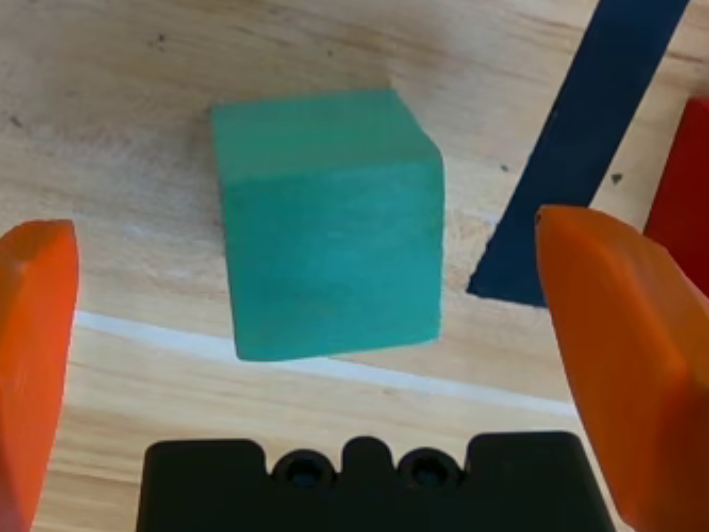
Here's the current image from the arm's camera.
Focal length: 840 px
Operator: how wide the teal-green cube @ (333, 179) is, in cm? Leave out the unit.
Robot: 3.9
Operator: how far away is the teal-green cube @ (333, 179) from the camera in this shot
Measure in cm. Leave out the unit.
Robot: 14.7
